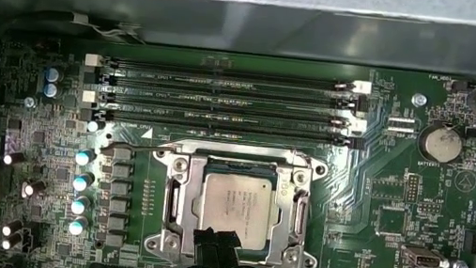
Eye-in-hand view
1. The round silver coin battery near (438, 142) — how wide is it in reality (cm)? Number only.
2.1
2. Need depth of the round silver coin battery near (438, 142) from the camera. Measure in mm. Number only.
208
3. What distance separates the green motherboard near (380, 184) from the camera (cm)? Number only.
21.6
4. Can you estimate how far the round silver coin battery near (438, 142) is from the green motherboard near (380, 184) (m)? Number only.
0.040
